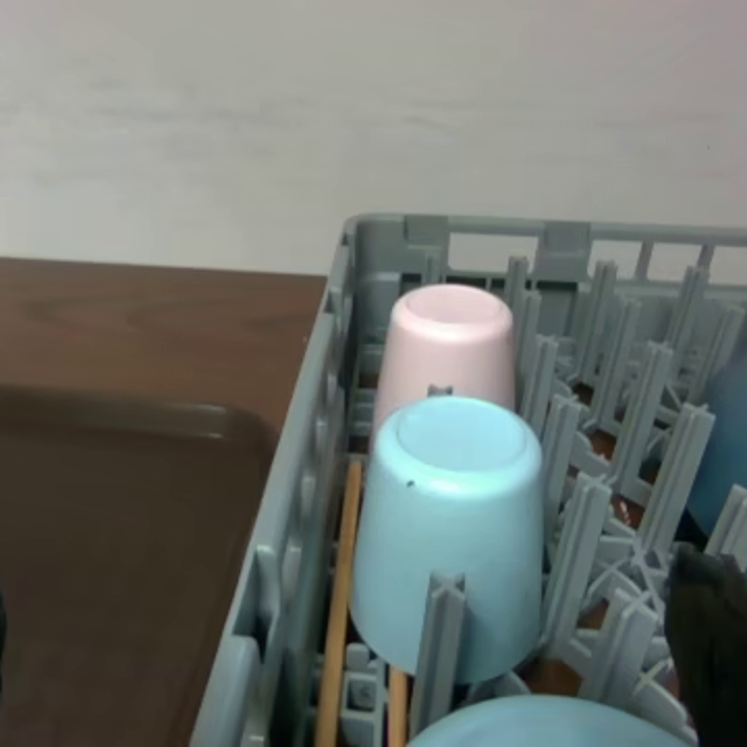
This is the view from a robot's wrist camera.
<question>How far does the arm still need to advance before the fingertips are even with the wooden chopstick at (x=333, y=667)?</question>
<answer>Something like 11.1 cm.</answer>
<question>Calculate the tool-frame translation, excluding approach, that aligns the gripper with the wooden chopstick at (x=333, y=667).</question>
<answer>Shift 0.4 cm to the right and 13.4 cm down.</answer>
